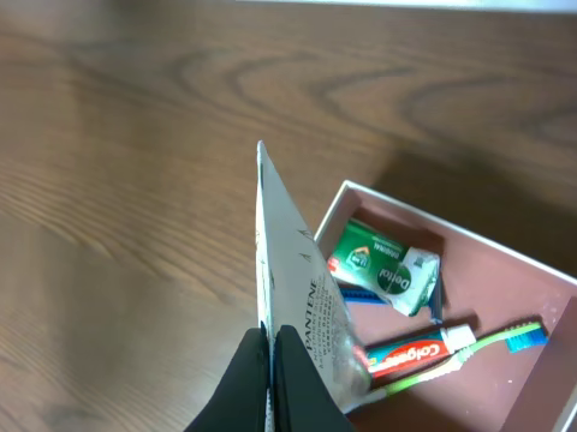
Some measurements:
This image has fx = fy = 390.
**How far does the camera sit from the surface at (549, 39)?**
about 0.356 m

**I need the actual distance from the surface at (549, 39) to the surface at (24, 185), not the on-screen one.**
about 0.663 m

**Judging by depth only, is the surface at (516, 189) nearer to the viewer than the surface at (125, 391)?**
yes

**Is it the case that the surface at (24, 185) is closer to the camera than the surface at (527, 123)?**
no

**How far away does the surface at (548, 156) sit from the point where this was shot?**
about 0.344 m

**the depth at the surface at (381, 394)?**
about 0.352 m

